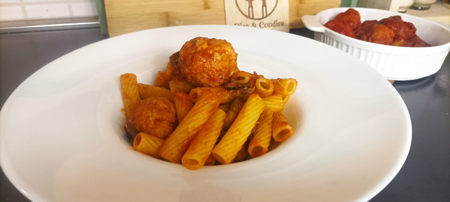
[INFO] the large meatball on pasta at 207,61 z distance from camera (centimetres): 29
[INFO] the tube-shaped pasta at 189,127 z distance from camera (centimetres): 29
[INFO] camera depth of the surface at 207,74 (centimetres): 30
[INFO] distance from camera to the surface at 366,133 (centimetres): 27
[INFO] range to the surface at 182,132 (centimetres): 28
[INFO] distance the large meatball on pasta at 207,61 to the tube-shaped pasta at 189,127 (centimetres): 5
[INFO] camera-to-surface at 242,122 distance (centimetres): 29
